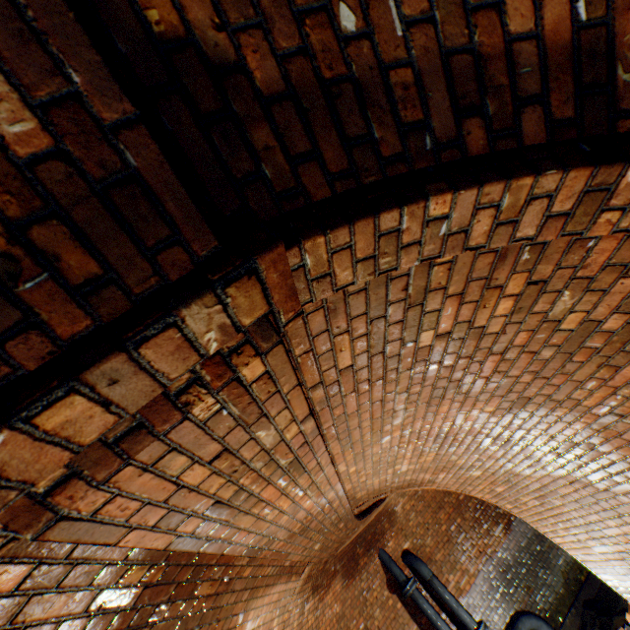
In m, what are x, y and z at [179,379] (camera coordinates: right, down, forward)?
(-0.39, 0.18, 0.90)

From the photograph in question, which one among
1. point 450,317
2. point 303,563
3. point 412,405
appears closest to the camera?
point 450,317

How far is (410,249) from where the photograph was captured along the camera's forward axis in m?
1.10

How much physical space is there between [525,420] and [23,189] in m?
3.29

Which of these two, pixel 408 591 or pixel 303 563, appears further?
pixel 408 591

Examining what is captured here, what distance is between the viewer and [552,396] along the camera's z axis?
2248 mm

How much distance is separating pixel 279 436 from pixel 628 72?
5.78 feet

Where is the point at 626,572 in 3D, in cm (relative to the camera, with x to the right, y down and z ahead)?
(358, 296, 362)

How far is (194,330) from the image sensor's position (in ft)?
2.76

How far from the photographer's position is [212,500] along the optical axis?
133 cm

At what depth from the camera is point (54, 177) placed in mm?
678

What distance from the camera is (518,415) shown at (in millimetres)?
2590

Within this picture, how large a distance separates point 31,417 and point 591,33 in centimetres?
176

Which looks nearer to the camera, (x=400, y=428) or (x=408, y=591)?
(x=400, y=428)

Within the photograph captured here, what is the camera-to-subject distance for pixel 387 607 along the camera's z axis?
7.12 metres

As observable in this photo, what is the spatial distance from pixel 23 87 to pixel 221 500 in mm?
1493

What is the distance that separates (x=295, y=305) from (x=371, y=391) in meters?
1.14

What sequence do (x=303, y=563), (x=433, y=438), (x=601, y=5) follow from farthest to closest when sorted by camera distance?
1. (x=303, y=563)
2. (x=433, y=438)
3. (x=601, y=5)

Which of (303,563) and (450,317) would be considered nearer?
(450,317)

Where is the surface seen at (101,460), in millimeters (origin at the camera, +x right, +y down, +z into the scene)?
(-563, 383, 832)

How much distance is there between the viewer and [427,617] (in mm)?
6738

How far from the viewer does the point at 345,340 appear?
1.46 meters

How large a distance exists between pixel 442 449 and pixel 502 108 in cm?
336
